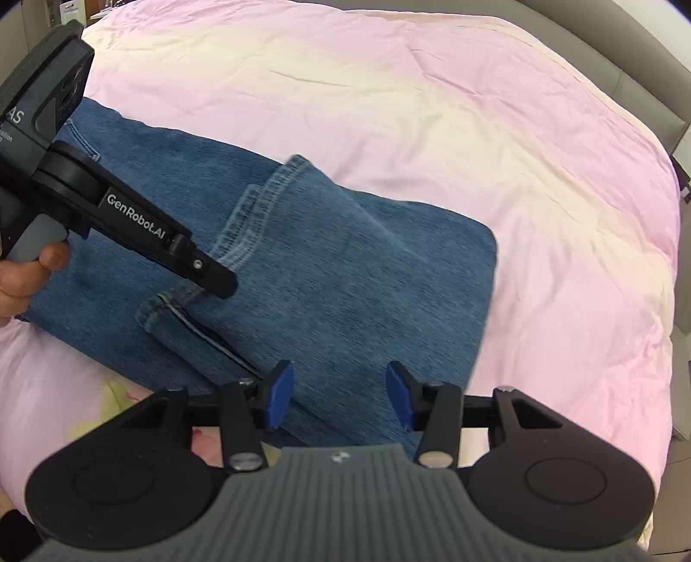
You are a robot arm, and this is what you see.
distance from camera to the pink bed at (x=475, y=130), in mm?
approx. 417 millimetres

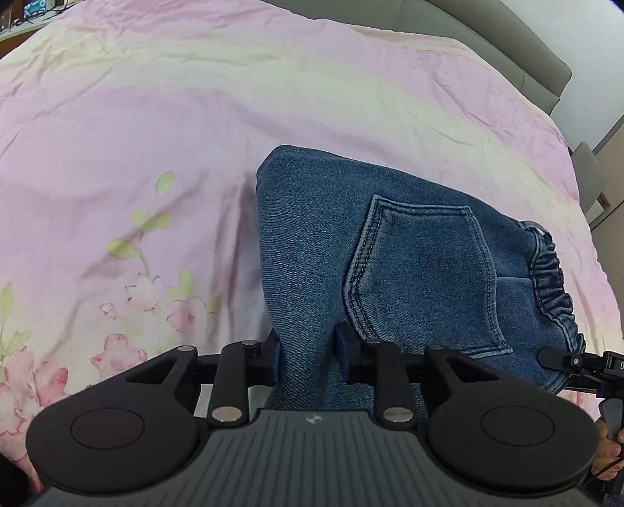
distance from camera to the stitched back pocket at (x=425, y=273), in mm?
approx. 191 millimetres

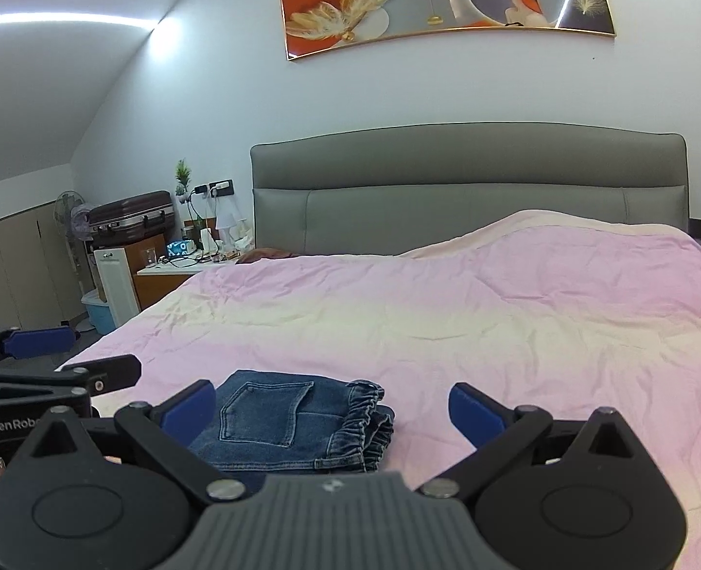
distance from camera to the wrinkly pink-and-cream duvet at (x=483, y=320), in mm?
approx. 758 millimetres

